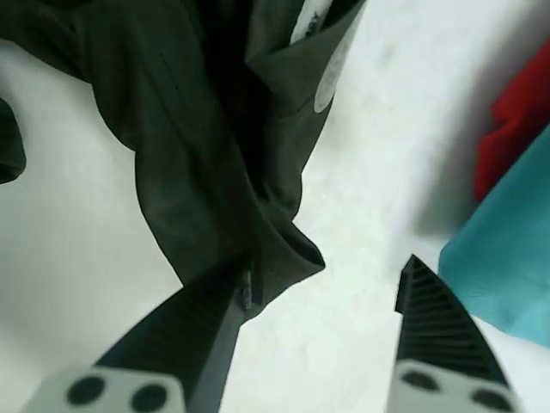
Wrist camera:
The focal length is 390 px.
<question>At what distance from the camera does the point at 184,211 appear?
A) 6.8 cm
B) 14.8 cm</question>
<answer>B) 14.8 cm</answer>
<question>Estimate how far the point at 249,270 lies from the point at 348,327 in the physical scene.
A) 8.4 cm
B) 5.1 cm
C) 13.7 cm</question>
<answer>A) 8.4 cm</answer>
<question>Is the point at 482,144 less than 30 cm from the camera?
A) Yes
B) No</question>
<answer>A) Yes</answer>
